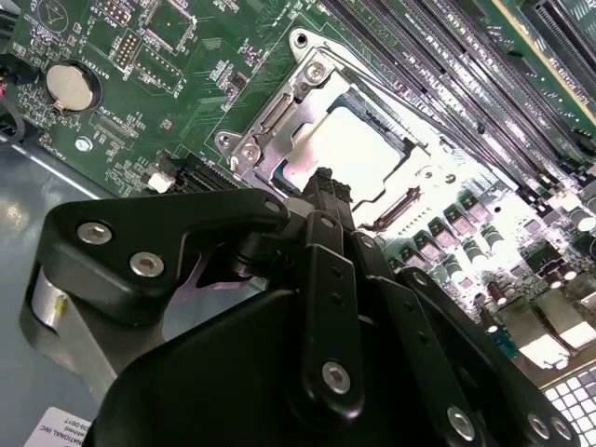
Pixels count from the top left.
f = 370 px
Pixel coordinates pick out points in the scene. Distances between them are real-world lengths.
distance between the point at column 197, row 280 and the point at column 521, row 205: 164 mm.
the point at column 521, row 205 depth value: 183 mm.
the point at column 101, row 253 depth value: 68 mm.
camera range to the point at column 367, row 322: 91 mm.
